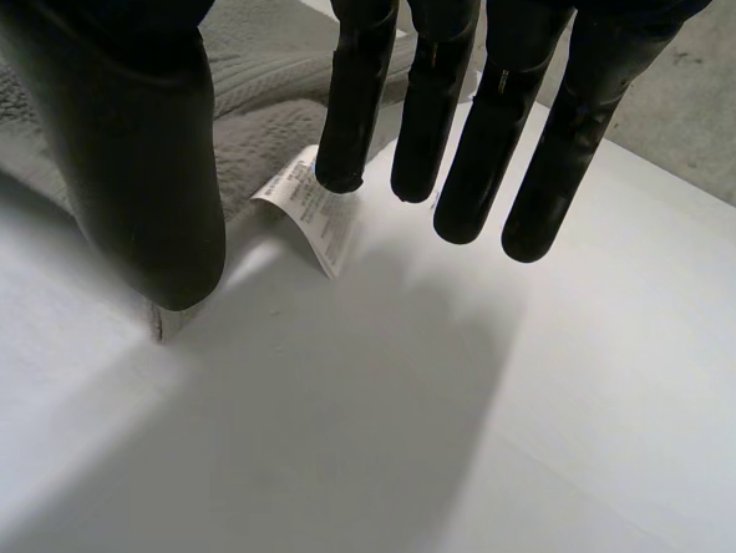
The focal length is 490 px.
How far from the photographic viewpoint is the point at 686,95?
539mm

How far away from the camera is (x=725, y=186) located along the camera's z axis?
56.0cm

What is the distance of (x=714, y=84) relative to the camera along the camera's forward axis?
1.721 ft

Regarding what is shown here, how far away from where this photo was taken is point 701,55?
51.9 cm

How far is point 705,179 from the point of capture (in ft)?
1.856

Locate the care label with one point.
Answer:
[310,212]

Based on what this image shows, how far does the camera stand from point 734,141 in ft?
1.768

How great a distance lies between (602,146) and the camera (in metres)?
0.543
